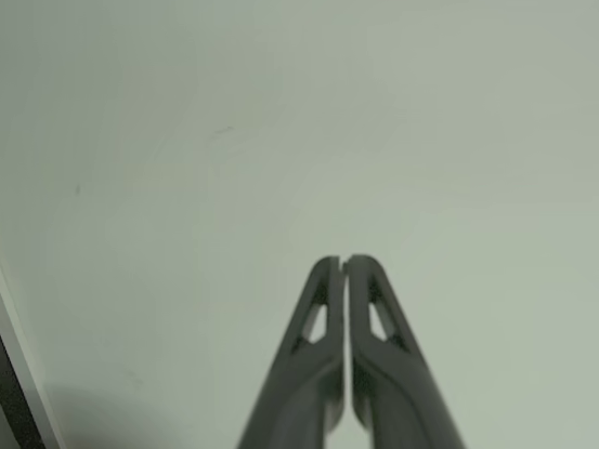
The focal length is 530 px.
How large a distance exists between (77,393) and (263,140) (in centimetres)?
52.6

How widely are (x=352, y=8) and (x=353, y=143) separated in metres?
0.13

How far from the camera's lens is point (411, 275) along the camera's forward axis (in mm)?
619

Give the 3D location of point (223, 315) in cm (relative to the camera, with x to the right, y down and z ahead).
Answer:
(-9.6, 11.5, 69.2)

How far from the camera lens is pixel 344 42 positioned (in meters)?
0.47

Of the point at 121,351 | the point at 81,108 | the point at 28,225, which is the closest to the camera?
the point at 81,108

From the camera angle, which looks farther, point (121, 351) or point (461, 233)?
point (121, 351)

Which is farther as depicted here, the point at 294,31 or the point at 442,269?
the point at 442,269

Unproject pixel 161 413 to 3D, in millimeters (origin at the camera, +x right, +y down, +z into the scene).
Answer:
(-207, 285, 828)

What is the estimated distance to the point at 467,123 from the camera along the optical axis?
503mm

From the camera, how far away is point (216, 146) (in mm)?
550

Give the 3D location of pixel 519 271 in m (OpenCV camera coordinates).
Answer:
(0.250, 0.053, 0.595)

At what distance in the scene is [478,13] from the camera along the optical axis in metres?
0.44

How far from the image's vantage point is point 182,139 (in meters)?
0.55

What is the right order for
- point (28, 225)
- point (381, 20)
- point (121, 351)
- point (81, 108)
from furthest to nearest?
point (121, 351) → point (28, 225) → point (81, 108) → point (381, 20)

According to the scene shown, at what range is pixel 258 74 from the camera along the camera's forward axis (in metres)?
0.50

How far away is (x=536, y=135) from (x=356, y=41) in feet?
0.65

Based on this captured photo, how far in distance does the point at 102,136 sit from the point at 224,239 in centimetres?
17.3

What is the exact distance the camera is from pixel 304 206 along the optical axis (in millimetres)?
580

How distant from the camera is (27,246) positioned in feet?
2.16

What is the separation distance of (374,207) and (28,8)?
0.39m

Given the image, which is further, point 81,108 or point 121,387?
point 121,387

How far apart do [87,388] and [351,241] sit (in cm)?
48.1
